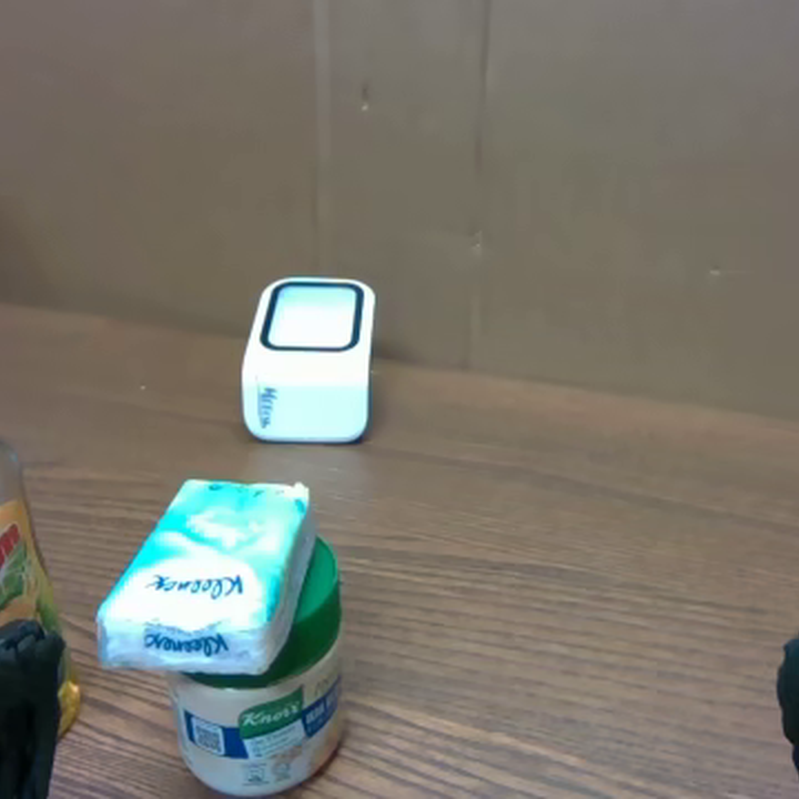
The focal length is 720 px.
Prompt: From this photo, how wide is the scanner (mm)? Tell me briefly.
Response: Something like 89 mm.

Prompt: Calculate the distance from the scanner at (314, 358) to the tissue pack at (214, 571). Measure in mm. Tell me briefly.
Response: approx 301 mm

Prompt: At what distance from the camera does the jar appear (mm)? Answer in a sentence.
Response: It's about 248 mm away.

